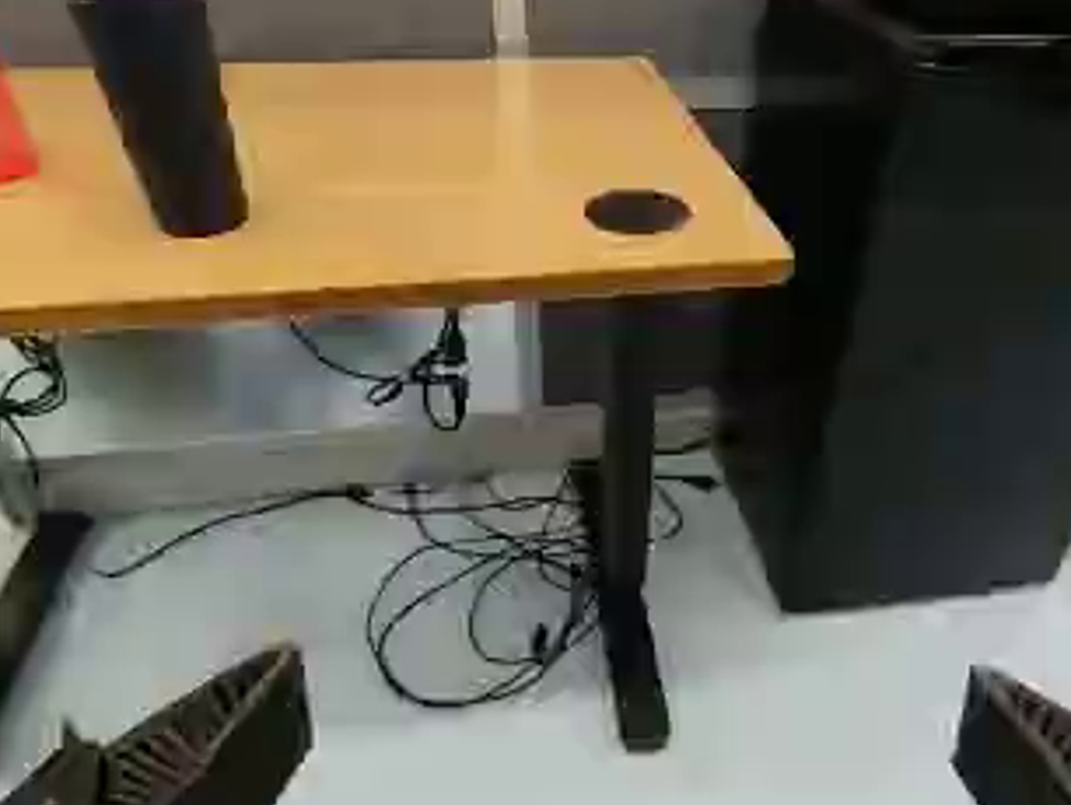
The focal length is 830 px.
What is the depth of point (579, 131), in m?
0.935
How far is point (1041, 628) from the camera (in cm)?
133.4
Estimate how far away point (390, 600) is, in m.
1.305
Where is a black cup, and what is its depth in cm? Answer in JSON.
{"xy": [145, 26], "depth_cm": 56.4}
